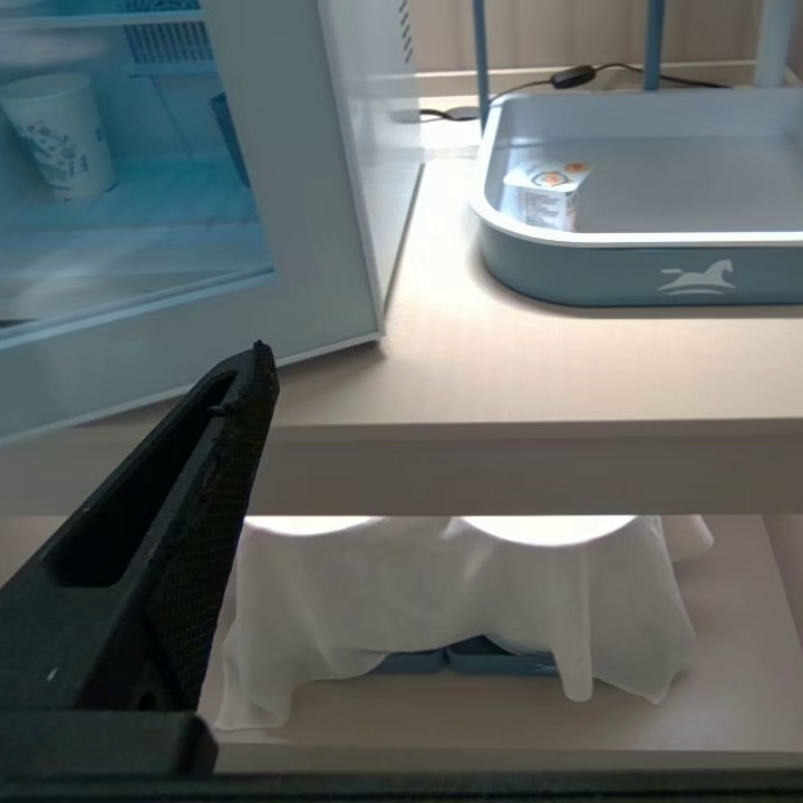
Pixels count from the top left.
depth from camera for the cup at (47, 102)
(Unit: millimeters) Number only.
580
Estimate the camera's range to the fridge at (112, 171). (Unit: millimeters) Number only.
643
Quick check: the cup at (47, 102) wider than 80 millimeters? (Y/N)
N.
